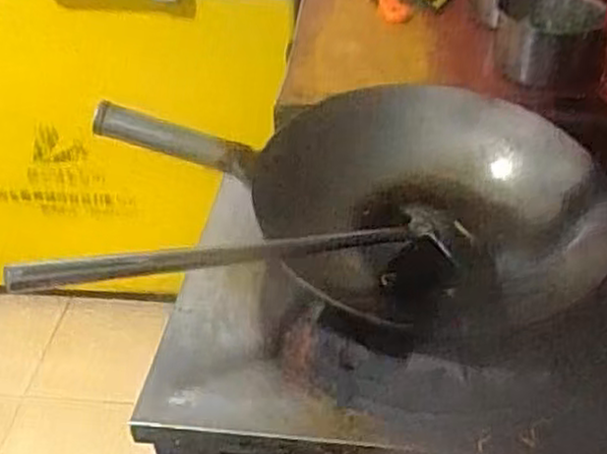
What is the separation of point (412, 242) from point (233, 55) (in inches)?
29.94

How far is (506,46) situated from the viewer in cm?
100.8

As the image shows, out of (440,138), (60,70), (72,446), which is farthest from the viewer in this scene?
(72,446)

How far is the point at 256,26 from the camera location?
1.380 meters

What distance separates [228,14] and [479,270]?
0.779 meters

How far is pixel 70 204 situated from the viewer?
1.678 meters

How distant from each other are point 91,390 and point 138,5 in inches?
34.12

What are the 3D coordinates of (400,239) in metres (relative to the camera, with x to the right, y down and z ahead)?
(0.102, 0.013, 0.785)

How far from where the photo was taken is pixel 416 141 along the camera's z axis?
35.73 inches

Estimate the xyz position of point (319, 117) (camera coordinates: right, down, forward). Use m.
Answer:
(0.020, -0.132, 0.935)

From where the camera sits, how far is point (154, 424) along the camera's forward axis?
28.65 inches

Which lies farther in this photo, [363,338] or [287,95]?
[287,95]

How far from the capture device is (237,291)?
2.841ft

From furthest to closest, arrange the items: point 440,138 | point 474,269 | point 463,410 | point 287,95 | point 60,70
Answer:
point 60,70 → point 287,95 → point 440,138 → point 474,269 → point 463,410

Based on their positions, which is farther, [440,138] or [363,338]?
[440,138]

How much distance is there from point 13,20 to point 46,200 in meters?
0.405

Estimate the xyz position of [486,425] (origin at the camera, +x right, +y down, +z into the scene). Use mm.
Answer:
(172, 187, 688)

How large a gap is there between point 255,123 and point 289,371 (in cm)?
86.2

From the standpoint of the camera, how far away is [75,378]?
174.4cm

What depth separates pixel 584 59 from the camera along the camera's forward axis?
93.3 centimetres

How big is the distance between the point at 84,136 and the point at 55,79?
13.1cm

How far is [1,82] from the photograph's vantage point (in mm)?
1522

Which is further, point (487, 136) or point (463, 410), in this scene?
point (487, 136)
